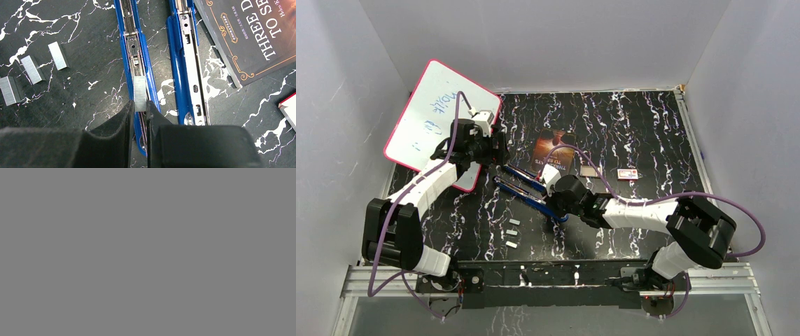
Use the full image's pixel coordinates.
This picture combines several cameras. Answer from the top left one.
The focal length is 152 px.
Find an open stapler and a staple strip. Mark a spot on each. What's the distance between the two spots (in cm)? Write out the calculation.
Open stapler: at (134, 52), depth: about 16.6 cm
Staple strip: at (139, 93), depth: about 15.2 cm
Difference in the image plane: about 4.5 cm
Depth difference = 16.6 - 15.2 = 1.4 cm
Total distance = sqrt(difference in the image plane^2 + depth difference^2) = sqrt(4.5^2 + 1.4^2) = 4.7 cm
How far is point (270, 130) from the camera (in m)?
0.190
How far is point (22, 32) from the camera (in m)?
0.193
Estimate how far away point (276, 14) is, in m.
0.182
